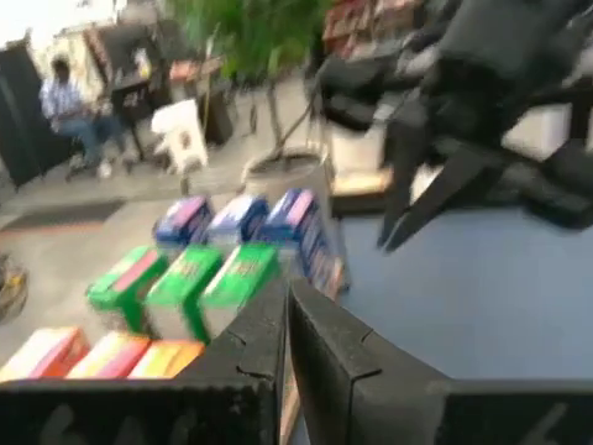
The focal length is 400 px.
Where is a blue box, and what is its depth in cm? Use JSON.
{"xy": [180, 228], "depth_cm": 43.2}
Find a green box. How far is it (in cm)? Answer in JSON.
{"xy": [173, 297], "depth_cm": 31.2}
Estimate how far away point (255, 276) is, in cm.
31.0
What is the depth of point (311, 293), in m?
0.095
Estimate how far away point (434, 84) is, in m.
0.236
